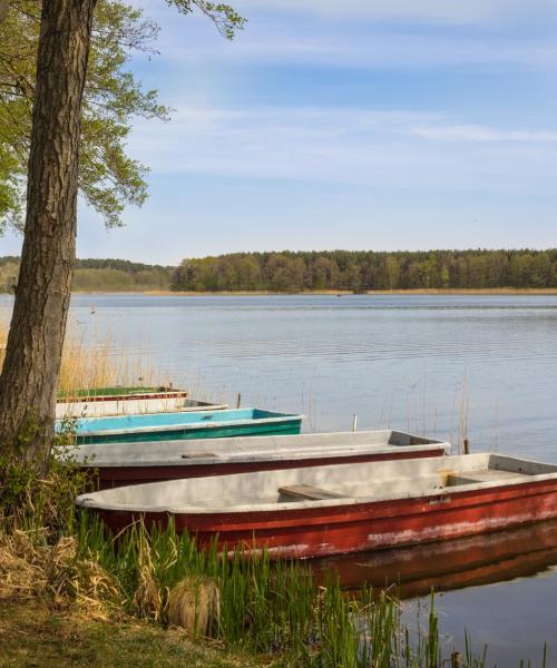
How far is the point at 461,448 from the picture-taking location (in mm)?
14984

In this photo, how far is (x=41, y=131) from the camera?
6.62 meters

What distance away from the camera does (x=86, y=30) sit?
6703mm

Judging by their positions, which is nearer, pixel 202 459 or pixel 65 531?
pixel 65 531

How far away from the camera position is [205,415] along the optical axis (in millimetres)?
13031

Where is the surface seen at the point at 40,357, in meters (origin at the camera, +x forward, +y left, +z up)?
(6.69, 1.80, -0.18)

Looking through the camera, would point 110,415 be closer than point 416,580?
No

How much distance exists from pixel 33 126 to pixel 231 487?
400 cm

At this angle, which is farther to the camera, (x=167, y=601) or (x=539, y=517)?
(x=539, y=517)

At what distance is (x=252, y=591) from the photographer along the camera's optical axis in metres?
5.63

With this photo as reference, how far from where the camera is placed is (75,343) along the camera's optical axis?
58.7 ft

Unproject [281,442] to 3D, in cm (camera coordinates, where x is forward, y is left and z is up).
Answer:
(1127, -4, -139)

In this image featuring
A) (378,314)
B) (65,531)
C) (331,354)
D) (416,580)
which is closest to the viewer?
(65,531)

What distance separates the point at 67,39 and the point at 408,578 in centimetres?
557

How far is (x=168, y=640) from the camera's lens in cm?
495

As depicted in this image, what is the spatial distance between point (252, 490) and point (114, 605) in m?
3.67

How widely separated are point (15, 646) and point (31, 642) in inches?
3.8

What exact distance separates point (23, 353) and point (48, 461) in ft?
2.82

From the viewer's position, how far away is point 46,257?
21.7 ft

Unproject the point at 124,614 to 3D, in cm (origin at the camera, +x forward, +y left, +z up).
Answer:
(528, 92, -168)

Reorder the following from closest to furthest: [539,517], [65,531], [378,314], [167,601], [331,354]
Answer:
[167,601], [65,531], [539,517], [331,354], [378,314]

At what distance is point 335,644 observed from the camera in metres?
4.93

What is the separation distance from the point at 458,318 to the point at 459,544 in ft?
180
